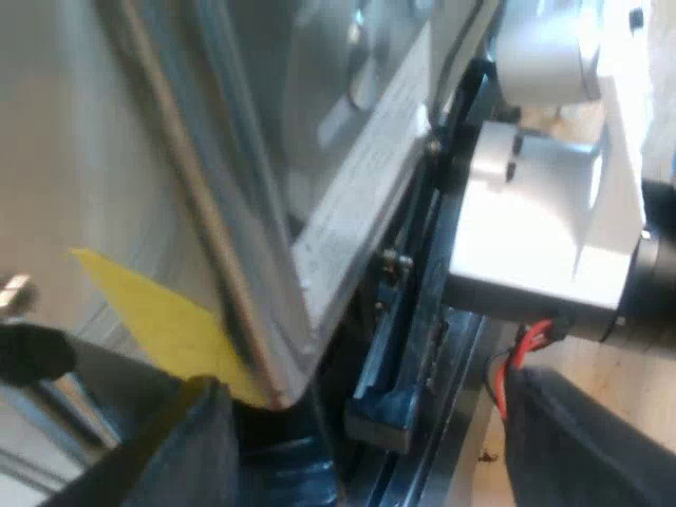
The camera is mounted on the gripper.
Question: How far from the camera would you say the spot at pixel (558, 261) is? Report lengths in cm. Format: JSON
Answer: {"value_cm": 22.1}

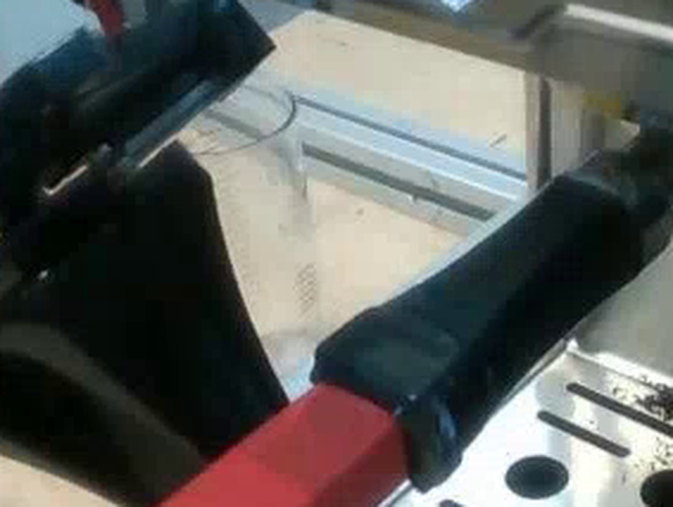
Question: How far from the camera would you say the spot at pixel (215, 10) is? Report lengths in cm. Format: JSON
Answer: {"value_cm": 29.9}

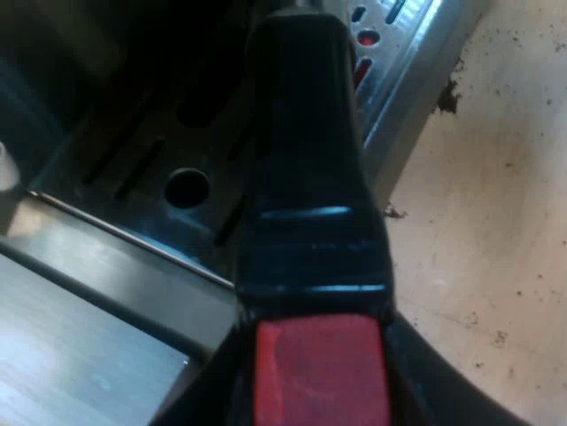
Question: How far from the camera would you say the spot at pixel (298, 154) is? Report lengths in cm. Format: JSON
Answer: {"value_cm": 10.3}

